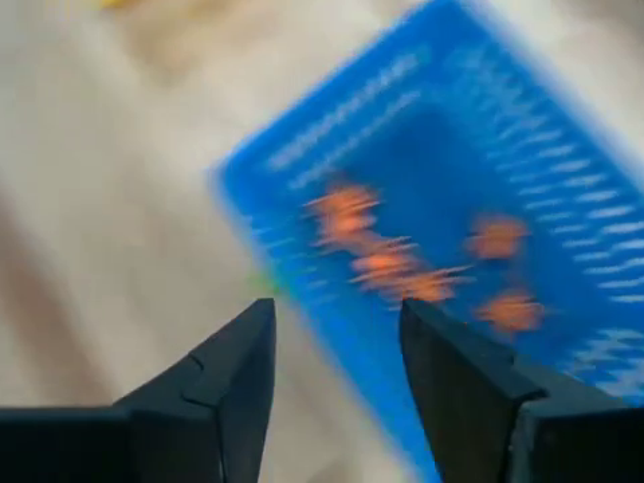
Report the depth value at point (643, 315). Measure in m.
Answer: ~0.171 m.
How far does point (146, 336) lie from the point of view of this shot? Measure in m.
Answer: ~0.219 m.
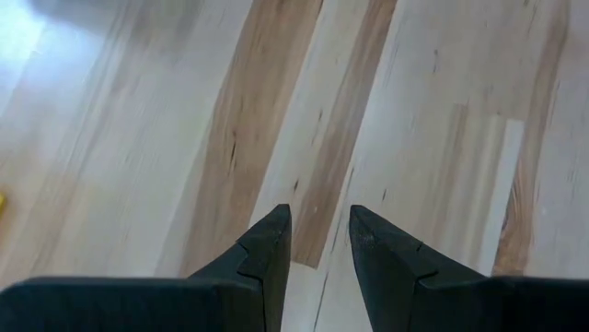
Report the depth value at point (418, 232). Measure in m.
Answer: ~0.163 m.
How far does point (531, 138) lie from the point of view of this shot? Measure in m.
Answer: ~0.165 m.
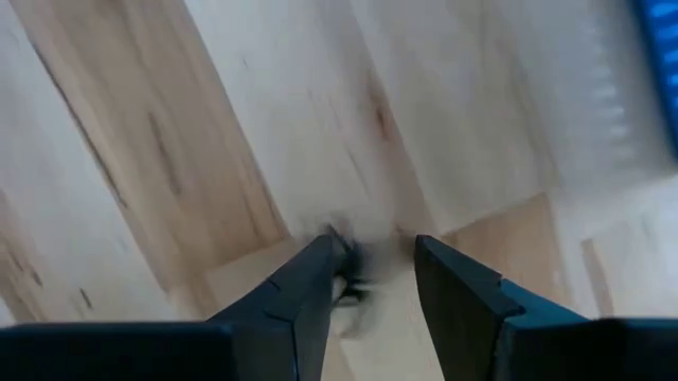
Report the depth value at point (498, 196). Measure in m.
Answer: ~0.111 m.
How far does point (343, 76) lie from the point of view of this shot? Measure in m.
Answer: ~0.102 m.
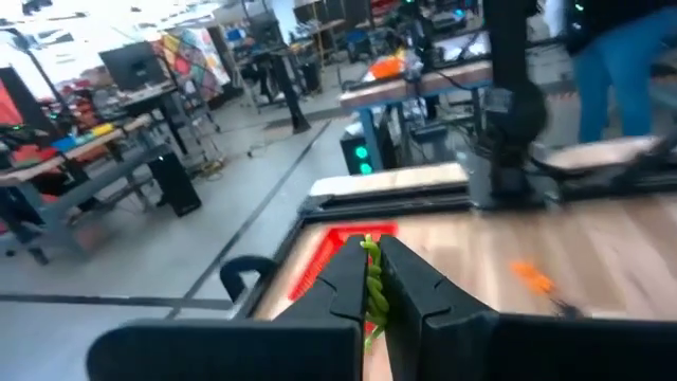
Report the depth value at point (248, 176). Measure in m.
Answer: ~3.539 m.
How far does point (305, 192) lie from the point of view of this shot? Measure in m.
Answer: ~2.836 m.
